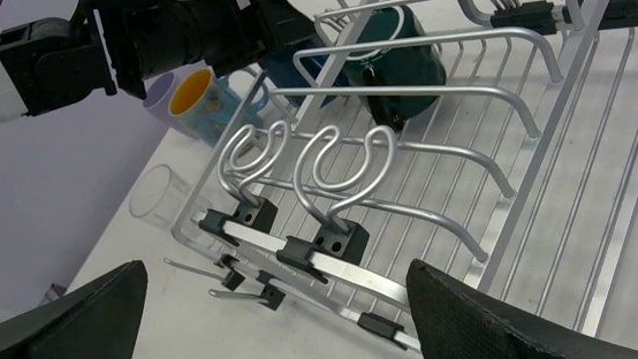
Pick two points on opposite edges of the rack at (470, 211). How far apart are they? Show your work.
Actual span ≈ 39.0 cm
Opposite edges: (226, 132), (615, 132)
Apparent span = 615 − 226 = 389 px
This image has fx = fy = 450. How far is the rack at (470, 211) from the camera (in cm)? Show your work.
Distance = focal length × actual span / apparent span = 450 × 39.0 / 389 = 45.1 cm
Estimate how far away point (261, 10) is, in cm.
41.4
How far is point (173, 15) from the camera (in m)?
0.374
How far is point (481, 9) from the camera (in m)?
0.528
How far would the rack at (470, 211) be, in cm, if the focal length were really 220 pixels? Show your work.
Distance = focal length × actual span / apparent span = 220 × 39.0 / 389 = 22.1 cm
